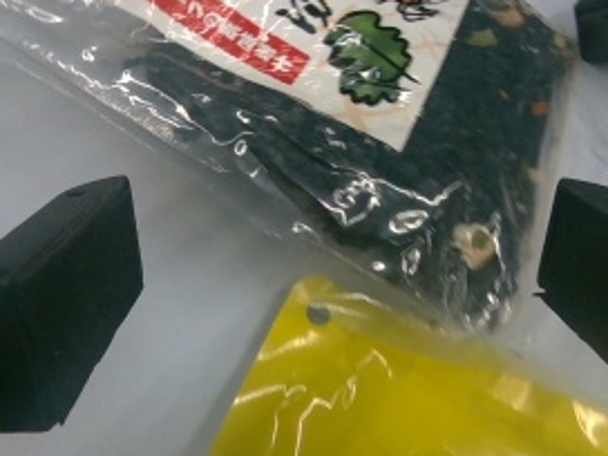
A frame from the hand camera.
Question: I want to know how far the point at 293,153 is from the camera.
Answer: 13.7 centimeters

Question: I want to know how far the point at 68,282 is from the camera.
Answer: 7.4 centimeters

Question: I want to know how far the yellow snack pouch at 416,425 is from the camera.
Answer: 12.0 centimeters

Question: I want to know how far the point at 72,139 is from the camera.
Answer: 15.9 centimeters

